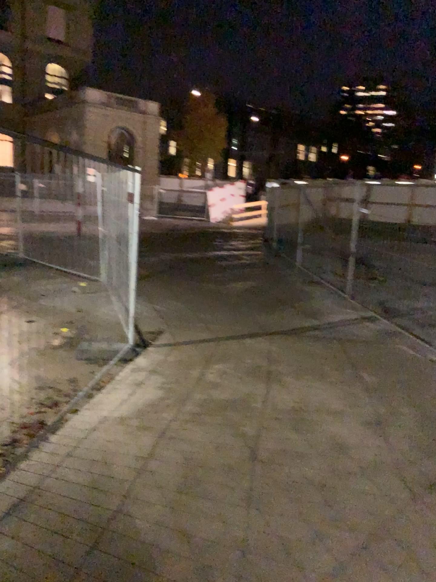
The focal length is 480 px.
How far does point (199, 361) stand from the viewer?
181 inches

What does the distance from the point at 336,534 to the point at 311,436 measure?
970 millimetres

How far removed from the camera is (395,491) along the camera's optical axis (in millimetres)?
2564

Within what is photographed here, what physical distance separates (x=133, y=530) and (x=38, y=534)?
388 millimetres

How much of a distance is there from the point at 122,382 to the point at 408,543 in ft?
7.90

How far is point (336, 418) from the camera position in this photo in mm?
3457

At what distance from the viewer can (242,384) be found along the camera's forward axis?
4.05 m

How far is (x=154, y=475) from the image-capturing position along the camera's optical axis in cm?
252

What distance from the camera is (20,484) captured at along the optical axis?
234 centimetres

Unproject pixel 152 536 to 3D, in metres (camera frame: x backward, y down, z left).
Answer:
(-2.05, 1.06, 0.27)

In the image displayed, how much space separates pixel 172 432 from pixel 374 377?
2237 millimetres

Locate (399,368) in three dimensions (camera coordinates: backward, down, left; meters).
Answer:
(-4.82, 0.83, -1.82)

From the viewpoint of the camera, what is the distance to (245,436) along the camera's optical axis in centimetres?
306

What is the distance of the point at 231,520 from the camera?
2.21 m

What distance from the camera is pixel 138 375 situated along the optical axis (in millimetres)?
4094

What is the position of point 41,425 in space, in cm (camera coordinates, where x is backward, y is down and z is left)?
(-308, 89, 112)
